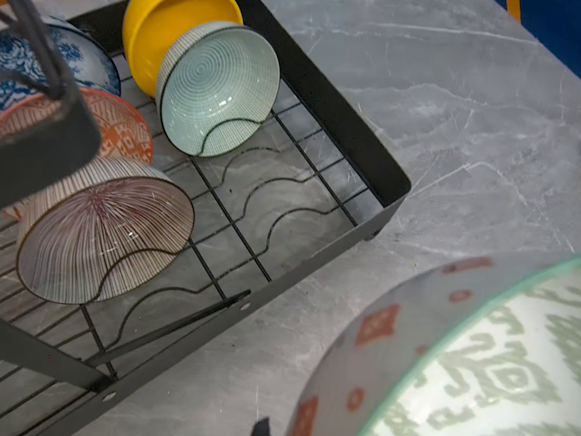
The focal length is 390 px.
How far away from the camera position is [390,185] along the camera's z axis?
328 millimetres

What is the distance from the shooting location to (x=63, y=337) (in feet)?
0.971

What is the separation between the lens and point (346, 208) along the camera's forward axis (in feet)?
1.139

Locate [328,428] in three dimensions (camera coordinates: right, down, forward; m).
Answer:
(0.007, 0.034, 0.068)

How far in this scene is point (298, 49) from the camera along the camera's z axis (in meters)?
0.351

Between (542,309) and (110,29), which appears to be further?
(110,29)

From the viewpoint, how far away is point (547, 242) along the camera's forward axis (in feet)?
1.254

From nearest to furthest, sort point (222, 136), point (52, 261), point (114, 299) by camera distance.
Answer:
point (52, 261), point (114, 299), point (222, 136)

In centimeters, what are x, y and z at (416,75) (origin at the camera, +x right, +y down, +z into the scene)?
(14.7, -15.6, 45.7)

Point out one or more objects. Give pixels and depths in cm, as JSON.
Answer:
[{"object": "pale green bowl", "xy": [221, 91], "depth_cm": 36.5}, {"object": "yellow bowl", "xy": [172, 19], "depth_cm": 32.8}, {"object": "pinkish striped bowl", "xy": [100, 235], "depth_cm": 30.5}, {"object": "dish rack", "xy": [345, 123], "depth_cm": 34.4}, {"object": "orange-white bowl", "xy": [117, 128], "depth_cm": 32.4}, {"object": "green-white maze-patterned bowl", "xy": [555, 423], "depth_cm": 12.2}]

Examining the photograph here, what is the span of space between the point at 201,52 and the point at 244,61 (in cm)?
3.7

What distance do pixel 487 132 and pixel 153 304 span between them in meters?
0.384

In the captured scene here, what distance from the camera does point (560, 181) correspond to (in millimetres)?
417

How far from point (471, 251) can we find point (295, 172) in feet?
0.597

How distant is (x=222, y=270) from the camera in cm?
33.2

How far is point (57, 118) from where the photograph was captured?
0.083 meters

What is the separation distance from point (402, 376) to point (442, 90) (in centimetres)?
45.0

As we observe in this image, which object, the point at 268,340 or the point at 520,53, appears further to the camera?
the point at 520,53
